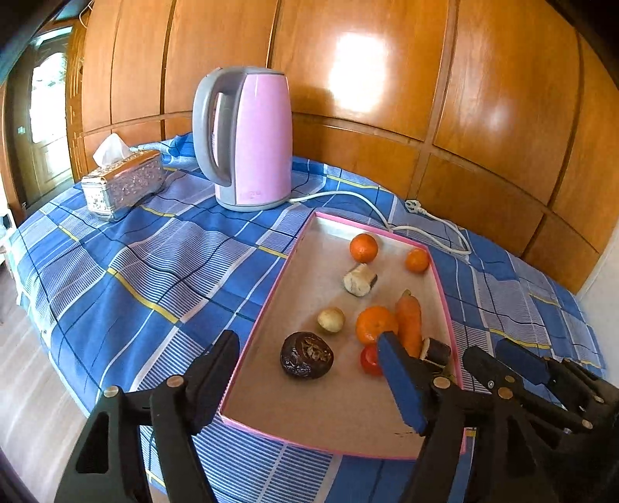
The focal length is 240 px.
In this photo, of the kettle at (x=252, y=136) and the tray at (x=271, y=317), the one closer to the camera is the tray.
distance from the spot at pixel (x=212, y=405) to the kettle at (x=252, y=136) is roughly 34.4cm
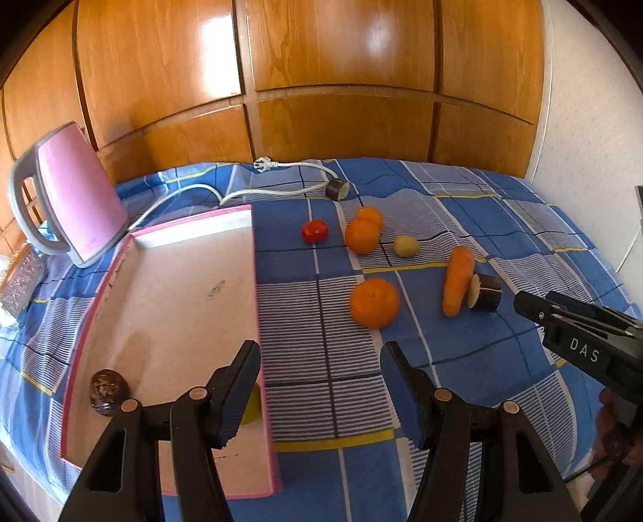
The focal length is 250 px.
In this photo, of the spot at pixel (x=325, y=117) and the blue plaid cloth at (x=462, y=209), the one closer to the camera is the blue plaid cloth at (x=462, y=209).
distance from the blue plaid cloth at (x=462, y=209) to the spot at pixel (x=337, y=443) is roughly 36.5cm
